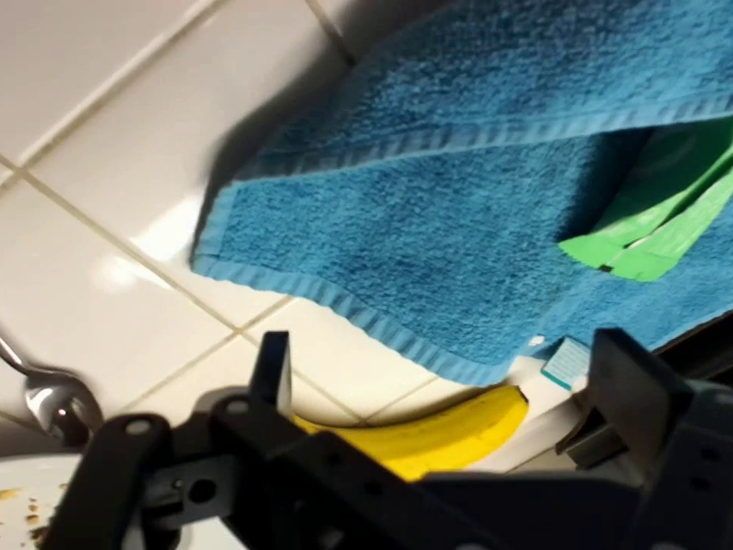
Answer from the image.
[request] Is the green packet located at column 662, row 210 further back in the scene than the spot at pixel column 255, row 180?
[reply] yep
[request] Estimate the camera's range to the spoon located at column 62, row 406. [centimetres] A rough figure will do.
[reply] around 24 cm
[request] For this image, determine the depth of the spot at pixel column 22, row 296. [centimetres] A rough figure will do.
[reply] around 22 cm
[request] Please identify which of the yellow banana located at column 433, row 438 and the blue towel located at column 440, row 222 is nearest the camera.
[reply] the blue towel
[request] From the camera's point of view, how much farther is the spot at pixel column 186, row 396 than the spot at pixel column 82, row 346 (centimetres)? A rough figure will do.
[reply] around 4 cm
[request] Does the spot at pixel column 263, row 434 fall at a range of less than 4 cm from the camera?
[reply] nope
